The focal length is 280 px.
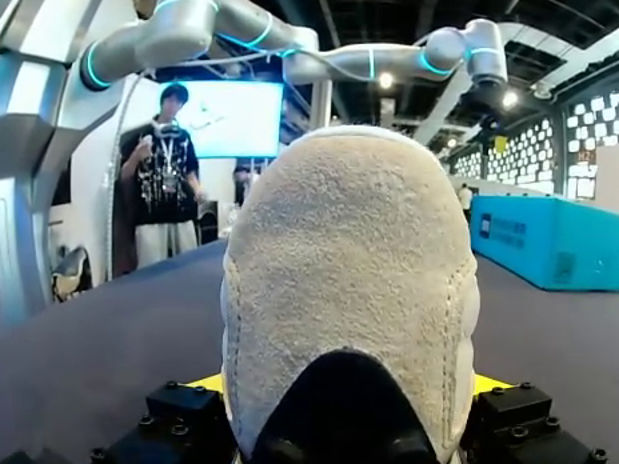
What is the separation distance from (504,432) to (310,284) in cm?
6.8

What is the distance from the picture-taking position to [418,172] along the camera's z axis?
6.7 centimetres

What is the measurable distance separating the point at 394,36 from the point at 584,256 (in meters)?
6.188

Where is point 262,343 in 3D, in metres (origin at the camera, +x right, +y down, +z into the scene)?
(-0.012, 0.026, 0.062)

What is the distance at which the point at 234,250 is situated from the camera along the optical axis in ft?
0.243

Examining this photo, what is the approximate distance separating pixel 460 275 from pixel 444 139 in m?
7.535

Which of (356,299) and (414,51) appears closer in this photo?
(356,299)

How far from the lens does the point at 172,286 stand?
0.331m

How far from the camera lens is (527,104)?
452.5cm

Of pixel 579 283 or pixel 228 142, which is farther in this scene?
pixel 228 142

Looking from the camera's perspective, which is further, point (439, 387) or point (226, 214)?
point (226, 214)

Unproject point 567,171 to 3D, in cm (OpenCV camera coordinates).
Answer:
(545.5, -159.2, 408.1)

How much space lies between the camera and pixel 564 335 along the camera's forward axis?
171mm

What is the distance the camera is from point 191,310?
0.257 m

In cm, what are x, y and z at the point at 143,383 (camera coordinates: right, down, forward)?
(-11.0, 8.9, 13.6)

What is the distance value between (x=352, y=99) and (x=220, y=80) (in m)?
5.249

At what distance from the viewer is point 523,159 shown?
5.249m

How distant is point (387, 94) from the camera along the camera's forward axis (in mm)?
6237

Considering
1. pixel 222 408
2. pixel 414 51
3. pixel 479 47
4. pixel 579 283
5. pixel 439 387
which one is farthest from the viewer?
pixel 414 51

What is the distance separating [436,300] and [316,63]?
77.4cm

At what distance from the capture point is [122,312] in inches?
9.38

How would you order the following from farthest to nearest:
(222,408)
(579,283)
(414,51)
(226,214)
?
(226,214)
(414,51)
(579,283)
(222,408)

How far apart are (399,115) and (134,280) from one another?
7.509 meters
